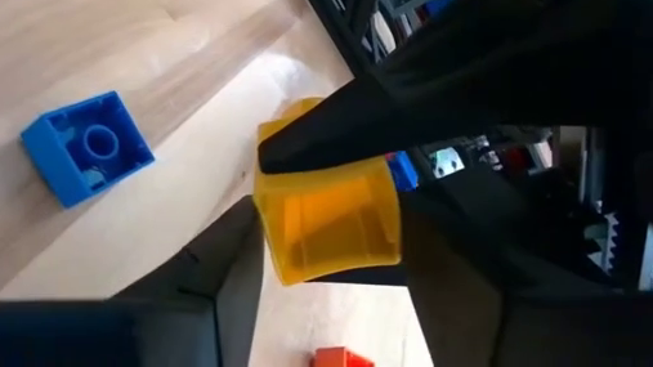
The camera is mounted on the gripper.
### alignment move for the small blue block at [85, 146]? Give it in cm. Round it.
8 cm to the left; 0 cm up

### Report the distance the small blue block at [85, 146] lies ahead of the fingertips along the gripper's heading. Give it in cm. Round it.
3 cm

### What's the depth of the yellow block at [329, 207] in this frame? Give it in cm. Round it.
11 cm

